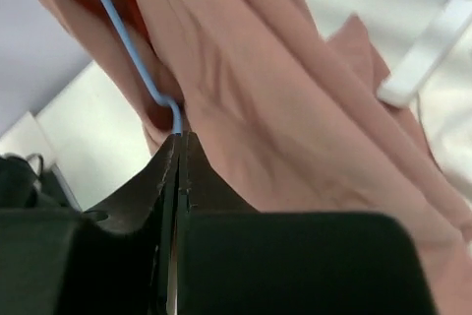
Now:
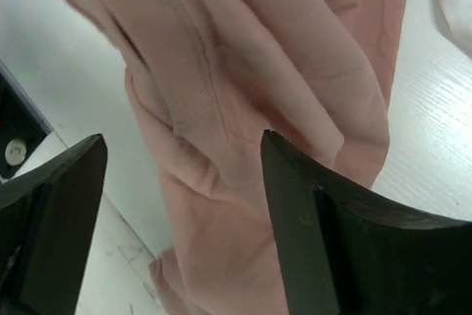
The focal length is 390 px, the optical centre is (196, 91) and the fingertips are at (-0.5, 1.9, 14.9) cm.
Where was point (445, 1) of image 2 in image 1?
[434, 147]
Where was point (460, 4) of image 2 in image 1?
[446, 149]
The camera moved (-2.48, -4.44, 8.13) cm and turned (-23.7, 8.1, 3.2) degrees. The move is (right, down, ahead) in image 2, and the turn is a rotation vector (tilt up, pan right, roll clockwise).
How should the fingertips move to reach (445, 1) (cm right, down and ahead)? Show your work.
Match in image 1: (434, 147)
Lens distortion: small
Without the rotation = (434, 147) rotated by (23.7, -8.1, -3.2) degrees = (368, -27)
Shift in x = 368 - 445 = -77 px
Pixels from centre = 368 - 196 = 172 px
Depth = (focal length * move right - pixels from centre * move ahead) / shift = (390 * (-2.48) - 172 * 8.13) / (-77) = (-967.2 - 1398.36) / (-77) = -2365.56 / (-77) = 30.7 cm
Right of the camera ~ 19.9 cm
Down from the camera ~ -7.2 cm
From the fingertips = (right, down, depth) - fingertips = (19.9, -7.2, 30.7) - (-0.5, 1.9, 14.9) = (20.4, -9.1, 15.8) cm
Between the fingers? no
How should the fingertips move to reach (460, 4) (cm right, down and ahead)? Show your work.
Match in image 1: (446, 149)
Lens distortion: small
Without the rotation = (446, 149) rotated by (23.7, -8.1, -3.2) degrees = (378, -26)
Shift in x = 378 - 460 = -82 px
Pixels from centre = 378 - 196 = 182 px
Depth = (focal length * move right - pixels from centre * move ahead) / shift = (390 * (-2.48) - 182 * 8.13) / (-82) = (-967.2 - 1479.66) / (-82) = -2446.86 / (-82) = 29.8 cm
Right of the camera ~ 20.4 cm
Down from the camera ~ -6.8 cm
From the fingertips = (right, down, depth) - fingertips = (20.4, -6.8, 29.8) - (-0.5, 1.9, 14.9) = (20.9, -8.7, 14.9) cm
Between the fingers? no
